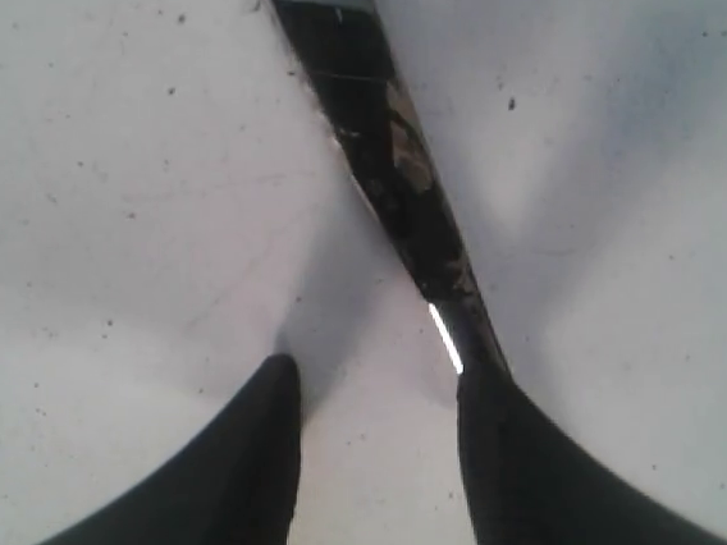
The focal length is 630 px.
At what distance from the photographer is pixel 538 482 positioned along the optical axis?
0.077 metres

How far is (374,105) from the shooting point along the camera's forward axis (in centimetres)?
9.6

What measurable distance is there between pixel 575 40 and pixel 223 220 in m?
0.064

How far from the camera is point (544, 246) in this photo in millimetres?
111

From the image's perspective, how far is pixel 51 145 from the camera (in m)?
0.097

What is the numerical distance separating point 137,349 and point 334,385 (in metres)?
0.035

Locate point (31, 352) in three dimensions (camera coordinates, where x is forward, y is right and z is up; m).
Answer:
(0.107, -0.055, -0.013)

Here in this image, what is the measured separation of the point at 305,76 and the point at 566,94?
4.3cm

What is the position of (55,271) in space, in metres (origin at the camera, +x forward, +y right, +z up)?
(0.103, -0.050, 0.000)

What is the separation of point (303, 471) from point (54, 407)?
4.5cm

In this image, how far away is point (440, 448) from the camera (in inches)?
4.83

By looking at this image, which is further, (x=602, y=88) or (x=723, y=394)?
(x=723, y=394)

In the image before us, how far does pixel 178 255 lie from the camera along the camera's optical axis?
0.105 m

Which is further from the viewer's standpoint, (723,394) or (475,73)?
(723,394)

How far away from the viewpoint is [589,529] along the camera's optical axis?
0.067 m

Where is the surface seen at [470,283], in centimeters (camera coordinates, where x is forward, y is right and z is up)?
(11.1, 1.9, -0.2)

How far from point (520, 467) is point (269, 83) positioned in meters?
0.066

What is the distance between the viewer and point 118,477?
0.117 metres

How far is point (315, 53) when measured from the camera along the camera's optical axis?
0.093m

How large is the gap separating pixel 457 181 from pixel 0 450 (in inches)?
3.59
